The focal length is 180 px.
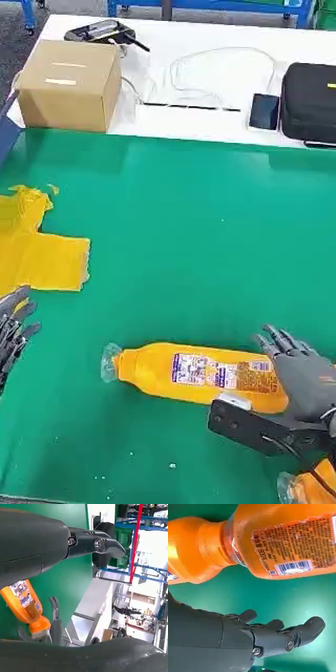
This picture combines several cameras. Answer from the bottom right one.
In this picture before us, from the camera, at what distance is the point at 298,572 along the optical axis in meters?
0.17

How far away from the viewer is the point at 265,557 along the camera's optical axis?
16.3 cm

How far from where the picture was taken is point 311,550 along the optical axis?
144 mm

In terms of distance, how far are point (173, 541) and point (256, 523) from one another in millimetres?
117

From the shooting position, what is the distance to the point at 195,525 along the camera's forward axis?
22.1 cm

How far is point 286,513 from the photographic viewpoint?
13.4 cm

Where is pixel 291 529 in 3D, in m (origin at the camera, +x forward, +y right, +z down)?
(0.138, 0.031, -0.045)

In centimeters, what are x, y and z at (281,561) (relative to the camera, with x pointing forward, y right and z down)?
(16.1, 2.6, -2.3)

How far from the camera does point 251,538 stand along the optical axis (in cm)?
15.5

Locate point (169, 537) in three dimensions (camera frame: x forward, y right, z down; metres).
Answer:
(0.221, -0.092, -0.058)

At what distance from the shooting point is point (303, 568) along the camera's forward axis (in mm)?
160

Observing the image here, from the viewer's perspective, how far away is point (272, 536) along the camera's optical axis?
14.7 centimetres

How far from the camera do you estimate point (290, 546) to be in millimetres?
147
